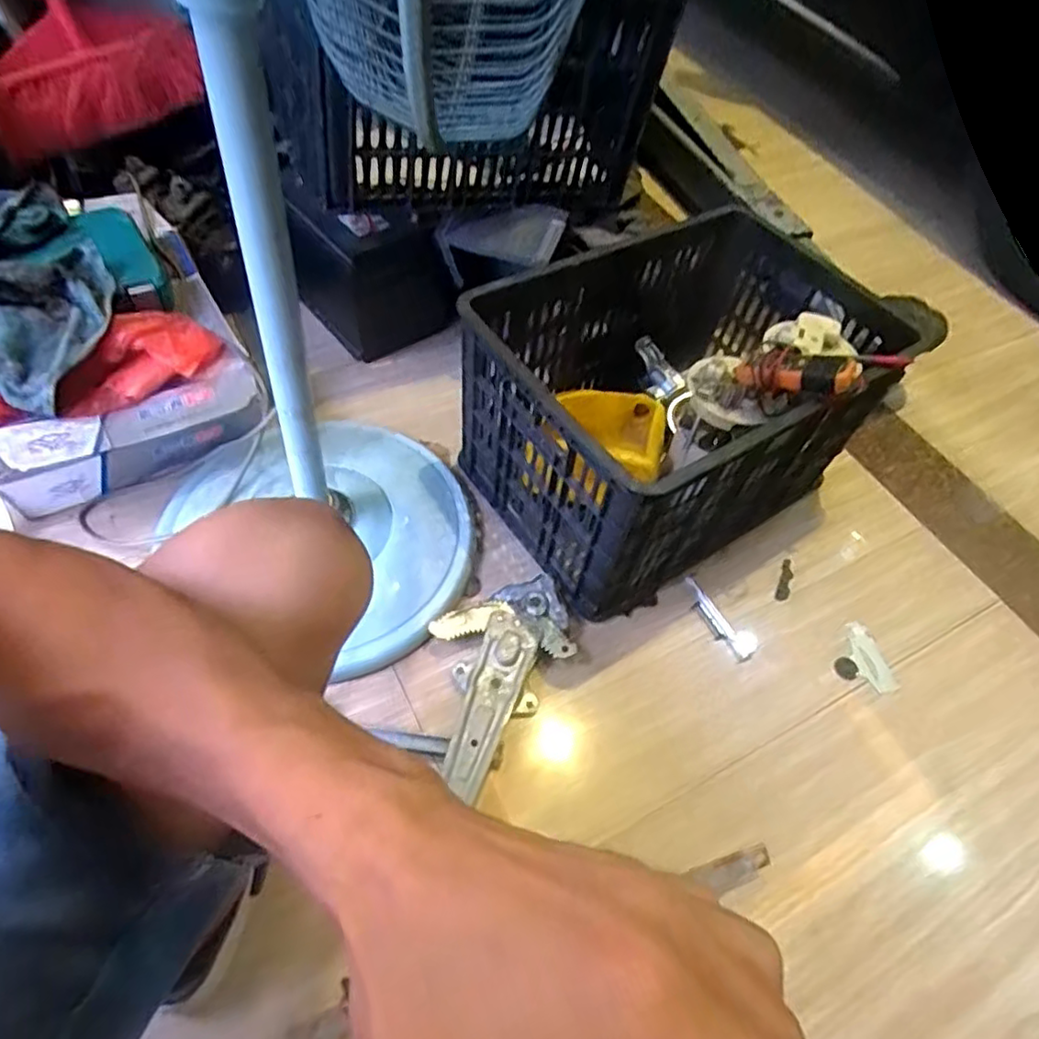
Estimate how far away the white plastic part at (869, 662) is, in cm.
84.7
